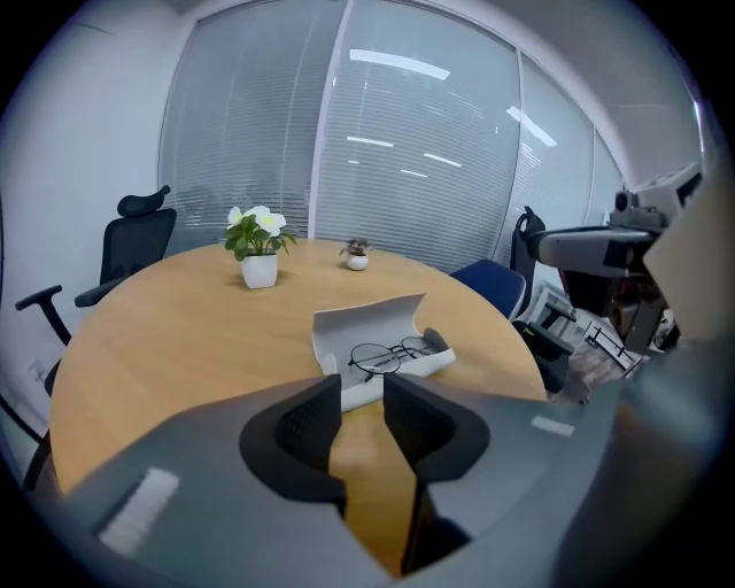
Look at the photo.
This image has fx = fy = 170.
how far away is the spot at <374, 396> from the camera in this shot
Measure in inches. Tell me briefly. -> 5.9 inches.
how far away is the spot at <399, 270> from the camera in this shot
Measure in inches. Tell me briefly. -> Close to 21.8 inches.
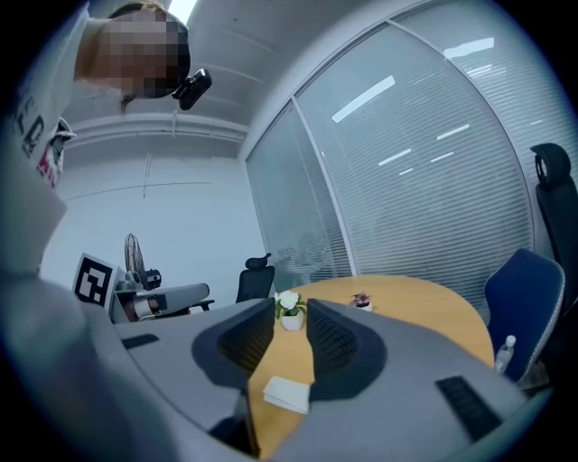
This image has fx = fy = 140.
how far away is the spot at <193, 213> from the camera in this shot
Measure in inches. Tell me briefly. -> 56.5 inches.
how far away is the spot at <274, 158> from the camera in this shot
Measure in inches. Tell me briefly. -> Close to 52.4 inches.
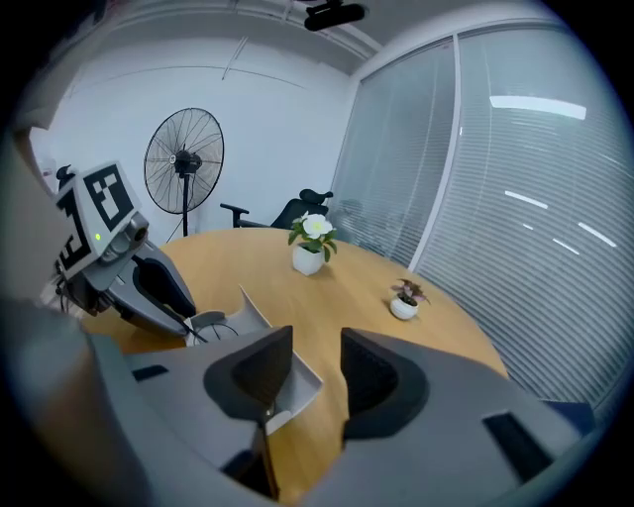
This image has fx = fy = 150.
how far away is the spot at <317, 131> from the camera in this shot
Measure in inches. Tell me briefly. -> 50.1 inches.
how far away is the spot at <275, 232> from the camera in this shot
Measure in inches. Tell me briefly. -> Close to 26.8 inches.
